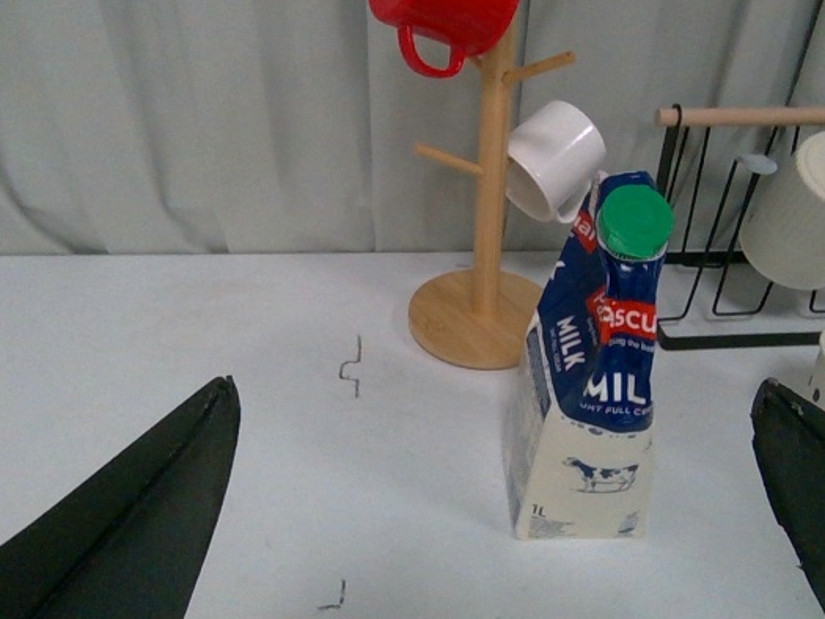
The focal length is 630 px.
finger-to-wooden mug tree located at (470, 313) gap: 16.4 in
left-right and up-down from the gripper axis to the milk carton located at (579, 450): 2.5 in to the right; 6.2 in down
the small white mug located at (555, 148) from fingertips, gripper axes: 3.3 in to the right; 3.5 in down; 13.6 in forward
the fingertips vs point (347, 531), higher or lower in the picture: higher
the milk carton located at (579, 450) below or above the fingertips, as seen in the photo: below
